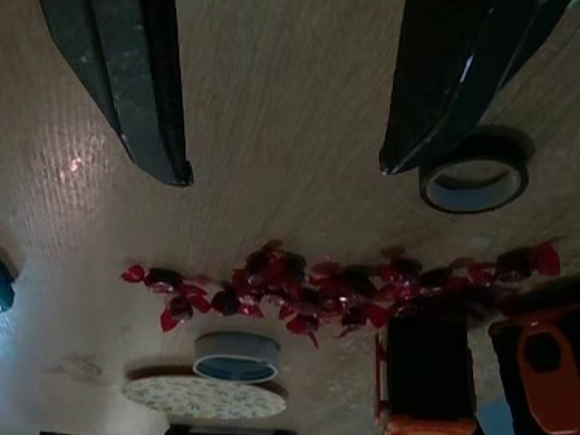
Say whether the spot at pixel 517,112 is located less than 20 inches from the camera that shot this.
A. No
B. Yes
Answer: B. Yes
How much distance separates the camera from the spot at pixel 472,288?
A. 30.6 inches
B. 16.6 inches
Answer: B. 16.6 inches
I want to know how far the spot at pixel 212,335 is from the spot at pixel 559,119.
A. 120.3 inches
B. 28.2 inches
C. 13.7 inches
D. 58.2 inches
Answer: C. 13.7 inches
the depth at the spot at pixel 285,363?
A. 23.6 inches
B. 11.5 inches
C. 5.6 inches
D. 2.8 inches
Answer: A. 23.6 inches
does the spot at pixel 559,119 sit further than 20 inches away from the lens
A. Yes
B. No
Answer: B. No
